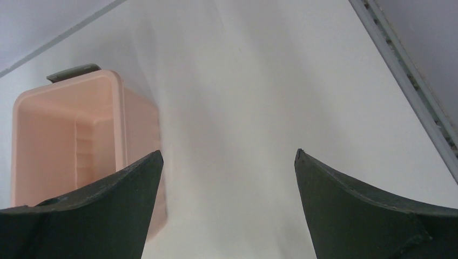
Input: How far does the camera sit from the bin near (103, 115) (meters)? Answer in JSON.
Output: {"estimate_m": 0.498}
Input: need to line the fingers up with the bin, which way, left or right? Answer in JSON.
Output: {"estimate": "left"}
